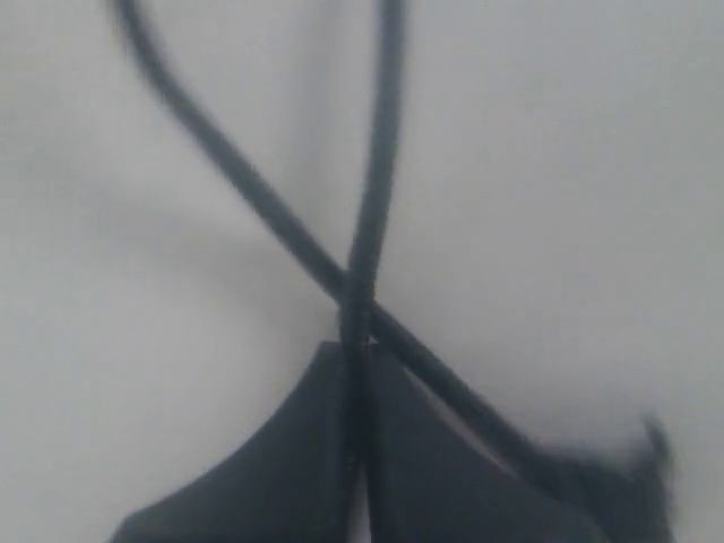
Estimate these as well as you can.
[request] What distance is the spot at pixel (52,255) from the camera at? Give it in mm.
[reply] Approximately 135mm.
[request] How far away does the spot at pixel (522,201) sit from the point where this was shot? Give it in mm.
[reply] Looks like 130mm.
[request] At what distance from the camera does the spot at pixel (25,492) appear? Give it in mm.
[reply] The camera is 128mm from the spot at pixel (25,492).
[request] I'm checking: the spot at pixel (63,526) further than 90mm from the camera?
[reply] yes
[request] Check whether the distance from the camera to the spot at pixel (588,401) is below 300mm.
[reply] yes
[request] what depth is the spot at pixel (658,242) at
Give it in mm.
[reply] Around 128mm.
